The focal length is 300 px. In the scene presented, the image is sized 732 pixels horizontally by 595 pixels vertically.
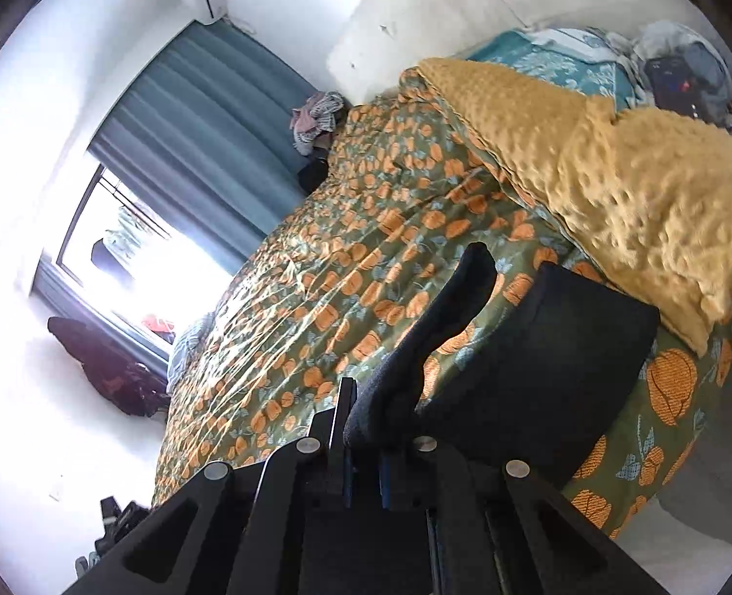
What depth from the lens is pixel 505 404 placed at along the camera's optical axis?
201mm

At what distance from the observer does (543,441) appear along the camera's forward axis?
16.1 cm

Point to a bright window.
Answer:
(131,256)

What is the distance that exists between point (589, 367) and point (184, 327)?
183.3 centimetres

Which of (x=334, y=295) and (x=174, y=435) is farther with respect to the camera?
(x=174, y=435)

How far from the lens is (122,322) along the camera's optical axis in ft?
7.482

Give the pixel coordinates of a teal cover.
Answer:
[553,67]

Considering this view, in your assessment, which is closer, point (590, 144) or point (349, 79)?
point (590, 144)

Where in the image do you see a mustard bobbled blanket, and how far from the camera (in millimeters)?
(602, 168), 148 millimeters

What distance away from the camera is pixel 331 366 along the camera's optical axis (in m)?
0.458

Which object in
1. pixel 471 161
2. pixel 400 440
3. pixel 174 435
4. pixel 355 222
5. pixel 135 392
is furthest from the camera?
pixel 135 392

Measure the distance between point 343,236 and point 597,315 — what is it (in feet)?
2.103

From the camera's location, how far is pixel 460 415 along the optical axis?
0.729ft

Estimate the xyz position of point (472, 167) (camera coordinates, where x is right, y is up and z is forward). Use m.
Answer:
(0.196, 0.241, 0.489)

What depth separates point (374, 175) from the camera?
2.666 feet

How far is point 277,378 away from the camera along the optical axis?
530mm

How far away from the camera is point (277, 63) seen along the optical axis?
186.2 cm

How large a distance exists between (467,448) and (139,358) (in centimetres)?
309.3

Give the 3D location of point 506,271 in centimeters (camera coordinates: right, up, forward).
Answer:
(14.9, 2.9, 29.3)

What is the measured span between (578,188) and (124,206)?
343.1cm
